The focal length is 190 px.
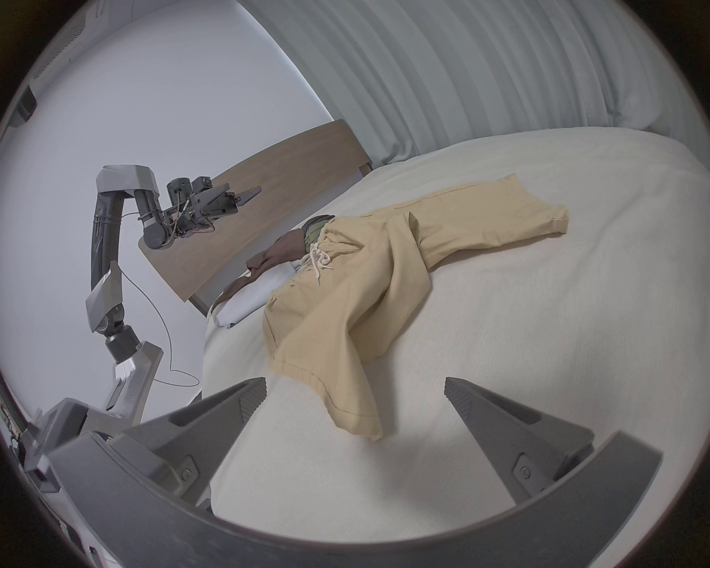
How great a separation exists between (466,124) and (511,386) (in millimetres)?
1249

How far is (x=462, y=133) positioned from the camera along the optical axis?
31.48 inches

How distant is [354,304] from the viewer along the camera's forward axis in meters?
0.153

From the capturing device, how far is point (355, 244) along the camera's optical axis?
34.6 centimetres

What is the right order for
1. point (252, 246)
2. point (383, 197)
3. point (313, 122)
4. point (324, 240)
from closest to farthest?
point (324, 240), point (383, 197), point (252, 246), point (313, 122)

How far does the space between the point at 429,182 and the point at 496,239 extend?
0.411 meters

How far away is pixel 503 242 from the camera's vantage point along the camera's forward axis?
0.169 metres

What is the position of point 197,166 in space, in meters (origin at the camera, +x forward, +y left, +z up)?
(0.747, 0.850, 0.639)

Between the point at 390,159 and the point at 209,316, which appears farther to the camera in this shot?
the point at 390,159

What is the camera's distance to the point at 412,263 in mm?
186

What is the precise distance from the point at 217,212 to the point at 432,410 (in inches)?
17.58

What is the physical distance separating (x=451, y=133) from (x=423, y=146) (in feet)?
0.679

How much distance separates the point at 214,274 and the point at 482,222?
3.589 ft

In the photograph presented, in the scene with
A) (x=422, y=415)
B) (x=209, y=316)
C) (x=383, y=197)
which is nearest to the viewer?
(x=422, y=415)

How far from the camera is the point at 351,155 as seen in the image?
1.217 m

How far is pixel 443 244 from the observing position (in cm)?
20.8

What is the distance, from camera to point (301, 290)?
36.5 centimetres

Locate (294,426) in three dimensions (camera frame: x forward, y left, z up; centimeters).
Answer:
(15.7, 5.9, -14.0)

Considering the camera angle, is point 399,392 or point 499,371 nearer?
point 499,371

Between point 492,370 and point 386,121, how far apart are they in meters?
1.420

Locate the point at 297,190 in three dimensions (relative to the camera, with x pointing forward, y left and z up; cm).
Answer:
(104.0, 33.9, 55.6)

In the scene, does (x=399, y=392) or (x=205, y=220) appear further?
(x=205, y=220)

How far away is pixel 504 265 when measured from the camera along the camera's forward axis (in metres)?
0.167
